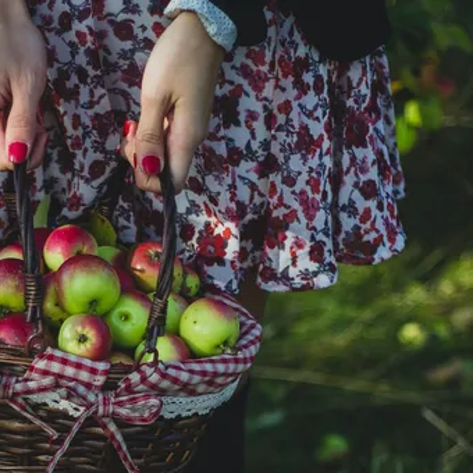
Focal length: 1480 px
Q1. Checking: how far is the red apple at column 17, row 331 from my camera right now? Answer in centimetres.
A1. 137.8 centimetres.

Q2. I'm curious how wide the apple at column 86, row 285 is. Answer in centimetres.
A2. 6.5 centimetres.

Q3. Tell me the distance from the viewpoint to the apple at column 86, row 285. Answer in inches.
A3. 55.1 inches.

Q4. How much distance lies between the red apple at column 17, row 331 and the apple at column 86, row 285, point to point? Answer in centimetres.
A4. 8.0 centimetres.

